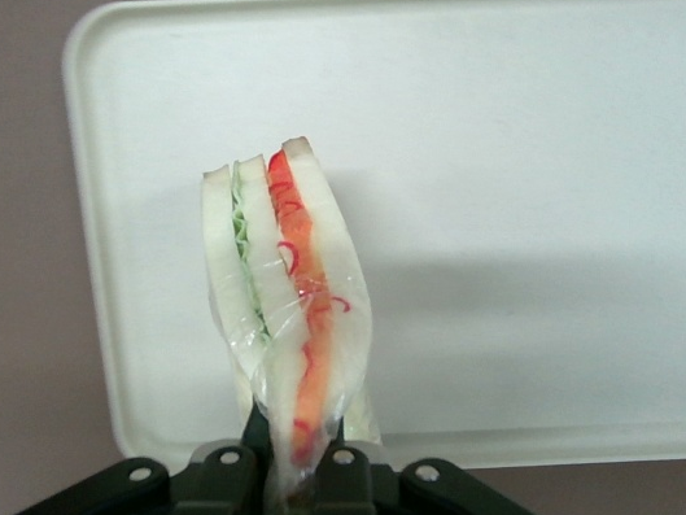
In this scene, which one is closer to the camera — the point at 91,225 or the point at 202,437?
the point at 91,225

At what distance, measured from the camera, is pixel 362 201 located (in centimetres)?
27.8

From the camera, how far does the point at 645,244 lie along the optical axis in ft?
0.924

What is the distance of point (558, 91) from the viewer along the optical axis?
0.267m

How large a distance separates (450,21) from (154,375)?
0.258m

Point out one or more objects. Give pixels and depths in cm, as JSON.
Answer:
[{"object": "tray", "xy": [544, 148], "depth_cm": 27.2}, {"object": "sandwich", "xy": [291, 289], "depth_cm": 15.3}]

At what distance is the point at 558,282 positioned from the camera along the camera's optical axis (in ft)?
0.936

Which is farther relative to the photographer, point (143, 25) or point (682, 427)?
point (682, 427)

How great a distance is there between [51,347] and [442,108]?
264 mm

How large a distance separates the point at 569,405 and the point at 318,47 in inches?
9.84

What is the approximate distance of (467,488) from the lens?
105 mm

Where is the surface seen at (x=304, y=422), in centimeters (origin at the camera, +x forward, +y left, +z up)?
(13.6, 1.1, -4.5)

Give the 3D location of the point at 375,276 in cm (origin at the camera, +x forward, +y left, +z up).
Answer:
(28.5, -1.8, -1.1)

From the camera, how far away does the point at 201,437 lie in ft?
0.997

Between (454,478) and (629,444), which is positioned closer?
(454,478)

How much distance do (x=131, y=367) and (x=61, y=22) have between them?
0.637 ft

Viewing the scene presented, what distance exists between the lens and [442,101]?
268mm

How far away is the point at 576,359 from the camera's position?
0.294 m
